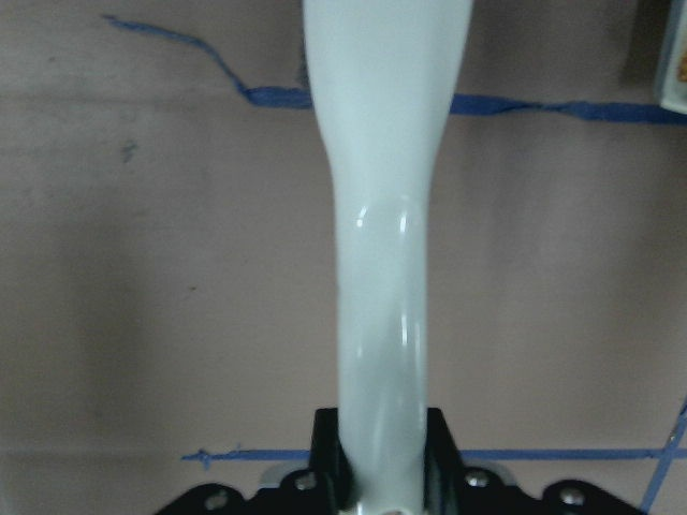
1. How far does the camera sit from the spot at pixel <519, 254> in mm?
About 285mm
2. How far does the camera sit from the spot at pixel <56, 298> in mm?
About 276mm
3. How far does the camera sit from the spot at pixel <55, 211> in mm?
About 256mm
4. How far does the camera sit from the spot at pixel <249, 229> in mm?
About 267mm
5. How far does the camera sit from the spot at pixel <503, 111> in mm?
About 251mm
